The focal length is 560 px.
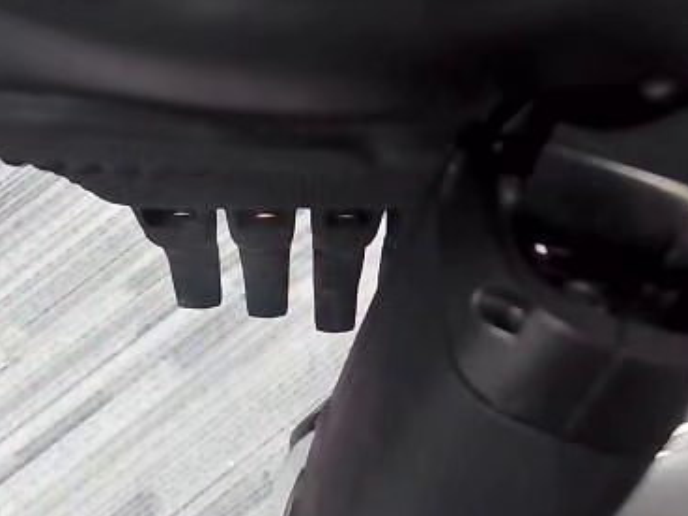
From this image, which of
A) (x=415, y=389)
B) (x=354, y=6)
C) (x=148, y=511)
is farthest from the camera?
(x=148, y=511)

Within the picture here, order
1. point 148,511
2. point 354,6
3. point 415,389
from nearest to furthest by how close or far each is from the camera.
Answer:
point 354,6
point 415,389
point 148,511

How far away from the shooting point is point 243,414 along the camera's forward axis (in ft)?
1.973

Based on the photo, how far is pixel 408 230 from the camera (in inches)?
2.48

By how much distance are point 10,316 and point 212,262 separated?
0.649 metres

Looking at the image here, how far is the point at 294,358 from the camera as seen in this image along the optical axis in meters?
0.619

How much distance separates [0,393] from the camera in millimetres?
620

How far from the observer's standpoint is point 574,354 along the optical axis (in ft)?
0.167

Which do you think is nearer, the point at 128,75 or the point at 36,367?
the point at 128,75

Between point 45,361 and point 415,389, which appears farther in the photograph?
point 45,361

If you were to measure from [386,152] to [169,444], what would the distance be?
2.011ft

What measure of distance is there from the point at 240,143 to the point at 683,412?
51 millimetres

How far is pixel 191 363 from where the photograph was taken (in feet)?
2.042

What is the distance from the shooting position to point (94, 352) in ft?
2.071

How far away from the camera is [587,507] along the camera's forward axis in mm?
60

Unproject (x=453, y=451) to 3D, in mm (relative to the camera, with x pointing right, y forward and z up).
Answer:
(13, 62, -22)

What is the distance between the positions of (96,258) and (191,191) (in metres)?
0.665

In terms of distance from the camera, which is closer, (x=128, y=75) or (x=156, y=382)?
(x=128, y=75)

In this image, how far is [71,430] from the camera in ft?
1.978

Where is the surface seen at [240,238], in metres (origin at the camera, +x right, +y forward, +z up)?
(-0.019, 0.105, 0.003)

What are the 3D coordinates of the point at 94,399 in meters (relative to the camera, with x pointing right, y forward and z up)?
(-0.285, 0.614, -0.160)

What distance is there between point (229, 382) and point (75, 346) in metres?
0.188
